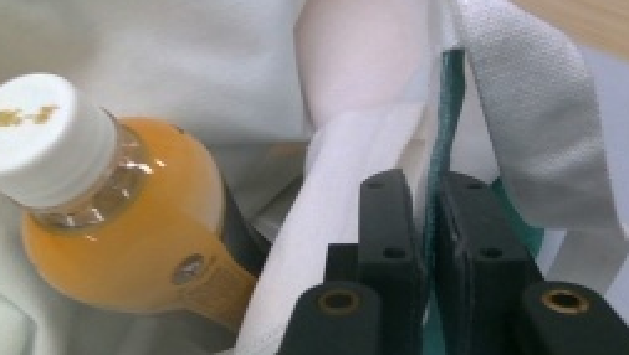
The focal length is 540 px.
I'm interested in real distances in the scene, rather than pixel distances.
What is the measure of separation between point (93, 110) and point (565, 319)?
0.118 metres

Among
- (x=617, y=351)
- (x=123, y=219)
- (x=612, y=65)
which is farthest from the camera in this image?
(x=612, y=65)

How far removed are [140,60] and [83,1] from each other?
0.025 metres

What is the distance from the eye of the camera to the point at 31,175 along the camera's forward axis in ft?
0.421

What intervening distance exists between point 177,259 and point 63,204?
0.114ft

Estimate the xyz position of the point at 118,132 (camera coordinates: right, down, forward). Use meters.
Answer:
(-0.051, -0.012, 0.149)

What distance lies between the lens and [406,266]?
0.078 metres

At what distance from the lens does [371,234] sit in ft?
0.281

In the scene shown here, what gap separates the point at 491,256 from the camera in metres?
0.078

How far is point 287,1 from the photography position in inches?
7.68

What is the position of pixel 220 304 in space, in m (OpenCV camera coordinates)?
(-0.033, 0.045, 0.197)

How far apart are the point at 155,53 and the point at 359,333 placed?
15.9 centimetres

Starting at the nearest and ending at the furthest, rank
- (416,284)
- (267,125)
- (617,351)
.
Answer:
(617,351) → (416,284) → (267,125)

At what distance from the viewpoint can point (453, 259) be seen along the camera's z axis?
3.28 inches

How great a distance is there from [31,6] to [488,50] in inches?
6.23

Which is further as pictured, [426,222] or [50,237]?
[50,237]

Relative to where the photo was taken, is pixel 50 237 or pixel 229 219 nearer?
pixel 50 237

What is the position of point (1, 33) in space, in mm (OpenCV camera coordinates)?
(-101, -47, 187)

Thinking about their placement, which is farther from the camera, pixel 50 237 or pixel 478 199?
pixel 50 237

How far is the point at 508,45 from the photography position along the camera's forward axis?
91 mm

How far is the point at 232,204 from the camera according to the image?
0.602 feet

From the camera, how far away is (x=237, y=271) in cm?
19.4

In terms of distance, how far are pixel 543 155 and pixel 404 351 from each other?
0.168 feet
